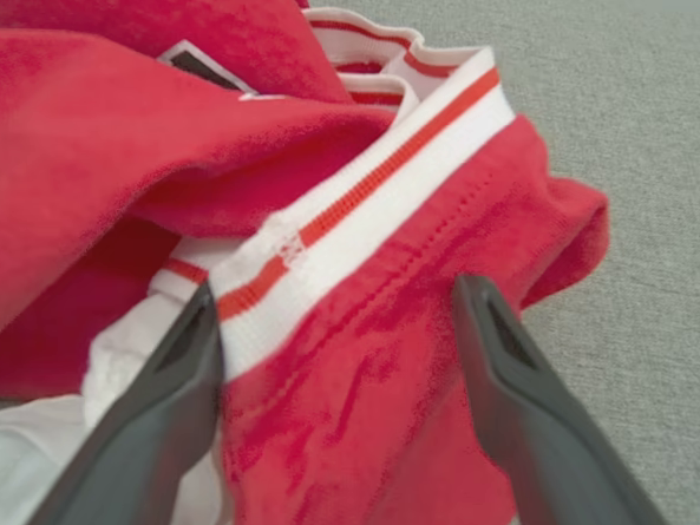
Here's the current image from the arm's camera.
distance from camera to pixel x=200, y=56? (Unit: centimeters) Answer: 13.3 centimetres
Could you estimate how far pixel x=165, y=50 is from the camera? (Unit: centimeters) Answer: 13.3 centimetres
Would you say pixel x=133, y=501 sits under 20 centimetres away from the camera? Yes or no? Answer: yes
how far is it pixel x=602, y=472 to pixel x=133, y=501
(Unit: centimeters) Answer: 5.5 centimetres
Which one is less deep in the scene, pixel x=322, y=126 or pixel x=602, y=472? Answer: pixel x=602, y=472
How far off is pixel x=66, y=165 from whoever took this picture? (Unit: centimeters) Answer: 9.8 centimetres
Is pixel x=158, y=13 out past 20 centimetres from the camera? Yes or no? Answer: no
